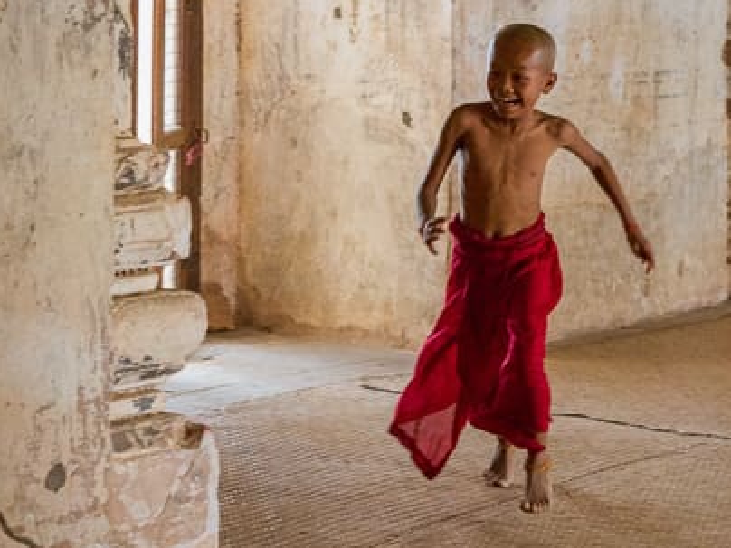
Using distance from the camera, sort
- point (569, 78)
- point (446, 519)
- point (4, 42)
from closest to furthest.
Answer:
point (4, 42) < point (446, 519) < point (569, 78)

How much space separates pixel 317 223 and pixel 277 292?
0.43 metres

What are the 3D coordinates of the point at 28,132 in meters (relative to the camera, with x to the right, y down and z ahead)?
(-0.73, -0.31, 4.12)

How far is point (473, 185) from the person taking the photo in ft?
19.6

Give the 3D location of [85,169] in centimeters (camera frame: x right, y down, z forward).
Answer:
(-62, -24, 423)

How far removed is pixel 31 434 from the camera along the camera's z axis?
13.7 ft

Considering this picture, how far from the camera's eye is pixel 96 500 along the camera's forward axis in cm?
434

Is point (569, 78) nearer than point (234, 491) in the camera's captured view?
No

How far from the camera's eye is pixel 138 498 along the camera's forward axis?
14.6 ft

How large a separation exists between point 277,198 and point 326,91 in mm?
577

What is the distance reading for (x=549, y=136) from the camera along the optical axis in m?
5.95

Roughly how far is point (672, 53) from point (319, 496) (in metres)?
3.92

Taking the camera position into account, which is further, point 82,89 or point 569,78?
point 569,78

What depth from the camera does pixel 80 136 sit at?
4.21 meters

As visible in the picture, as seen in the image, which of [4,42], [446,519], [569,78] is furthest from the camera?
[569,78]

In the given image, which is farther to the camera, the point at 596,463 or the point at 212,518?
the point at 596,463

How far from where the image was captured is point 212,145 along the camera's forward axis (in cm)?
867

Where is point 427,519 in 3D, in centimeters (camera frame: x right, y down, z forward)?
(19, 72, 553)

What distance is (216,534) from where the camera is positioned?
4.65 metres

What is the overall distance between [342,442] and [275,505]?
849mm

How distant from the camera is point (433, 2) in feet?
26.0

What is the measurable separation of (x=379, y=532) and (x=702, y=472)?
4.06 feet

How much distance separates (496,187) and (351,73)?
2488 mm
